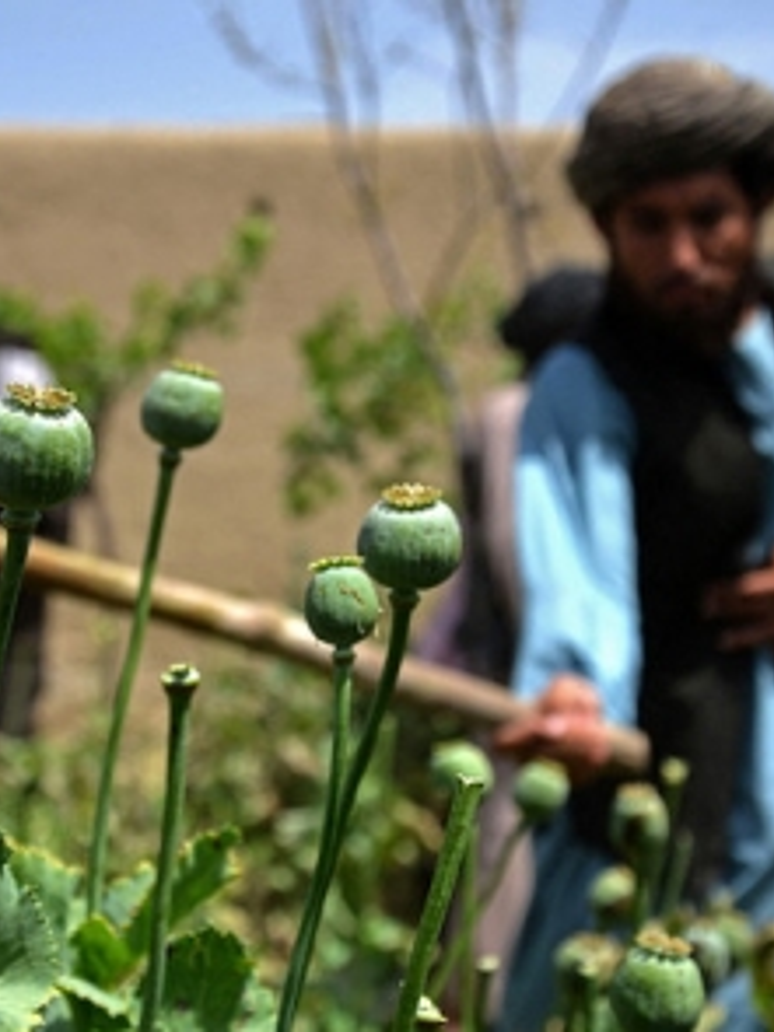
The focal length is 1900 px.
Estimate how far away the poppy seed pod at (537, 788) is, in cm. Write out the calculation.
Edge pixels: (540, 759), (540, 825)
Actual span ≈ 2.8 cm
Span in the image = 825 - 759 = 66 px
Depth = focal length * actual span / span in the image = 1900 * 2.8 / 66 = 80.6 cm
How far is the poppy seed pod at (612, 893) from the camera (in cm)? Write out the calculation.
Edge pixels: (613, 864), (613, 929)
Actual span ≈ 2.8 cm
Span in the image = 929 - 864 = 65 px
Depth = focal length * actual span / span in the image = 1900 * 2.8 / 65 = 81.8 cm
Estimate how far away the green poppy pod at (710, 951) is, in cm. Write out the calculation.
Edge pixels: (695, 919), (723, 981)
Actual span ≈ 2.6 cm
Span in the image = sqrt((723 - 695)^2 + (981 - 919)^2) = 68 px
Depth = focal length * actual span / span in the image = 1900 * 2.6 / 68 = 72.6 cm
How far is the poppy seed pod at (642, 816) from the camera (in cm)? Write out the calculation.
Edge pixels: (635, 781), (635, 860)
Actual span ≈ 3.1 cm
Span in the image = 860 - 781 = 79 px
Depth = focal length * actual span / span in the image = 1900 * 3.1 / 79 = 74.6 cm
